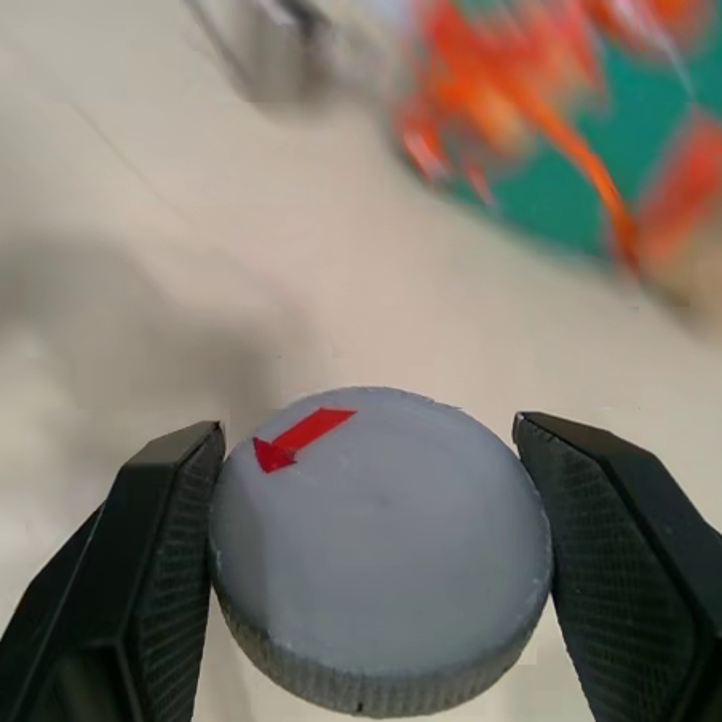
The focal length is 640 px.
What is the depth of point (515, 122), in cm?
46.6
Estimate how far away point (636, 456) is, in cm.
7.6
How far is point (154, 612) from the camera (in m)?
0.063
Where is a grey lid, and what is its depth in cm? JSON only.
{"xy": [384, 563], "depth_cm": 7.9}
